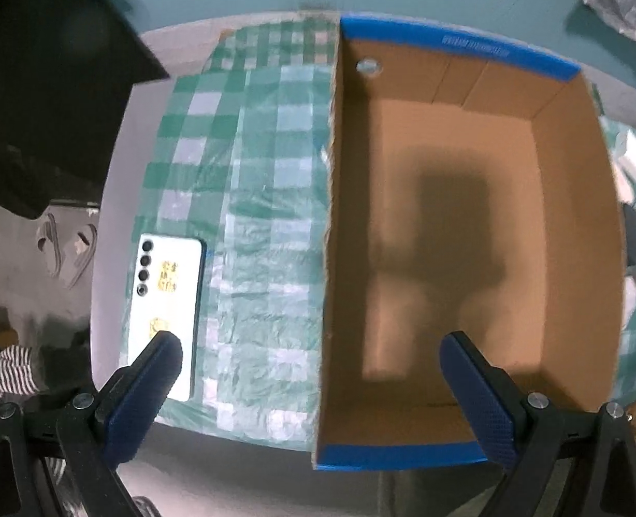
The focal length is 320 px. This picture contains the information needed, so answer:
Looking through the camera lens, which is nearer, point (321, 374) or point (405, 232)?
point (321, 374)

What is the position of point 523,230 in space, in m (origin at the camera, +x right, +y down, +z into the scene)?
(0.202, -0.025, 0.264)

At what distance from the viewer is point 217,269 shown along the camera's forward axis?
0.920ft

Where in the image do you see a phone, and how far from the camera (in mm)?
[167, 302], 274 mm

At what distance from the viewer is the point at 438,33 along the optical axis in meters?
0.18

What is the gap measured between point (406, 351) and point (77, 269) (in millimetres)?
1266

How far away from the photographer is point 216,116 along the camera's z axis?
0.29 meters

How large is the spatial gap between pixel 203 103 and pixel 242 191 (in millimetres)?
118

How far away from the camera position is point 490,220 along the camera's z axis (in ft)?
0.88

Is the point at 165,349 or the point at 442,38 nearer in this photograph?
the point at 165,349

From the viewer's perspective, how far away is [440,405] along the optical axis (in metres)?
0.25

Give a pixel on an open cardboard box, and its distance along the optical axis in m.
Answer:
[571, 214], 0.219 m

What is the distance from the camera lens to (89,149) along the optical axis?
1.968 ft

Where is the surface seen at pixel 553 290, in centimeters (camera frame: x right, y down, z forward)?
(22.8, 3.5, 24.5)

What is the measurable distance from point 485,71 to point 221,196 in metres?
0.27

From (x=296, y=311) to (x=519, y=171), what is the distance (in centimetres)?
26.2

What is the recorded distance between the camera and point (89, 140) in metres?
0.59

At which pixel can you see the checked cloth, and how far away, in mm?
(260, 203), 284 mm

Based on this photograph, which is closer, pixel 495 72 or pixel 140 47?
pixel 495 72

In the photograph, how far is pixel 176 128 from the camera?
29.7 centimetres
